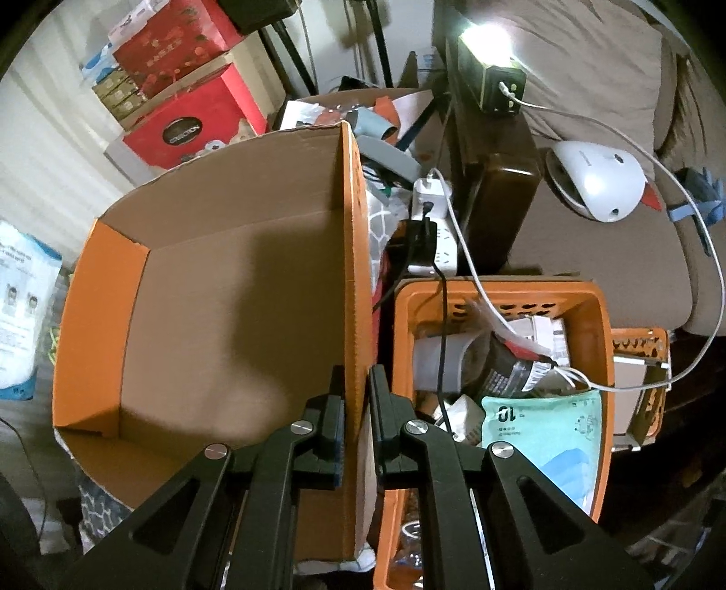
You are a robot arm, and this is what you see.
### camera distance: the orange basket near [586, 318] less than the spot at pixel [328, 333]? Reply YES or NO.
NO

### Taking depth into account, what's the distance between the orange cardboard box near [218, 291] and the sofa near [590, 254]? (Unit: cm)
That's roughly 55.0 cm.

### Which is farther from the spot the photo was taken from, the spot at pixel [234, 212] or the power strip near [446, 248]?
The power strip near [446, 248] is further away.

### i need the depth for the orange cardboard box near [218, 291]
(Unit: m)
Close to 0.237 m.

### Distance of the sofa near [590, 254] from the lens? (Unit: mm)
The depth is 354 mm.

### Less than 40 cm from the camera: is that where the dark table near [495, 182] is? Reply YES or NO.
YES

